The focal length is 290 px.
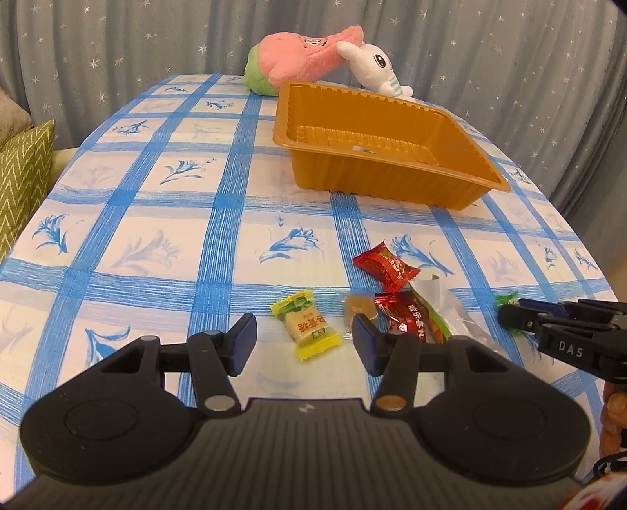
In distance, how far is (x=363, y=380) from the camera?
0.17m

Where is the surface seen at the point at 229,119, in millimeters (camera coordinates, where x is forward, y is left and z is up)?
(408, 117, 198)

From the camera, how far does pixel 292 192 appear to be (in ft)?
0.97

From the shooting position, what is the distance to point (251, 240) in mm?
241

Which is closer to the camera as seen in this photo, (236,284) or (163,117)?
(236,284)

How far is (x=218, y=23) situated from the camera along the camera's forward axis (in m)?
0.57

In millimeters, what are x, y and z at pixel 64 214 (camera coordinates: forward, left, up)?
(222, 246, 34)

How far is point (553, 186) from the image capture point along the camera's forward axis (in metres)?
0.91

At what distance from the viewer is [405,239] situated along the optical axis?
0.27 m

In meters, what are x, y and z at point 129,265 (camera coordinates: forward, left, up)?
(0.200, 0.139, -0.014)

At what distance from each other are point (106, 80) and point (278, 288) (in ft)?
2.78

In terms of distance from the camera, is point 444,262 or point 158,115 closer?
point 444,262

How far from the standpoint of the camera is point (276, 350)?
177mm

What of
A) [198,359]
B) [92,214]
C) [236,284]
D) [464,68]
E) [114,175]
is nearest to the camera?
[198,359]

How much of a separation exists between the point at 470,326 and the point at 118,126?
1.671ft

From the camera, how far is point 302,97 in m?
0.38

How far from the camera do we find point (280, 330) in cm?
18.7

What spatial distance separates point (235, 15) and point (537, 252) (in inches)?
32.00

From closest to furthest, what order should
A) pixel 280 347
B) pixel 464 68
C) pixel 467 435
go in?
pixel 467 435 → pixel 280 347 → pixel 464 68

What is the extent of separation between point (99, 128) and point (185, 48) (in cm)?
41.5

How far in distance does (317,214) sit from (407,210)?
0.11 m

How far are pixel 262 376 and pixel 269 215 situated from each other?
0.491 ft

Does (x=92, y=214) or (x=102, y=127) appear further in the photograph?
(x=102, y=127)
